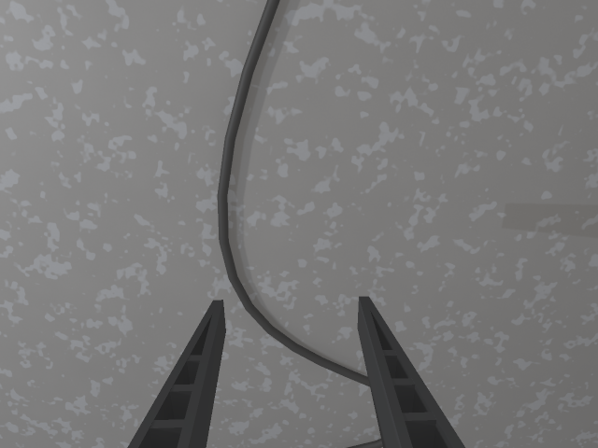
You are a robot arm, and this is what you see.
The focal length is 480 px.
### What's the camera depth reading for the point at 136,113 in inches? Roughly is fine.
Roughly 9 inches.

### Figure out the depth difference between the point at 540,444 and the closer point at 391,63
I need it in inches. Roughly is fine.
Roughly 4 inches.

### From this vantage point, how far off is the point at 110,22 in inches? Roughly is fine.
Roughly 8 inches.

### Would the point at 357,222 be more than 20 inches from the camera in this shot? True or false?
False.

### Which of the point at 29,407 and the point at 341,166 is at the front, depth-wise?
The point at 341,166.

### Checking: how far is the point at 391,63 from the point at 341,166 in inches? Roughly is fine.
Roughly 2 inches.

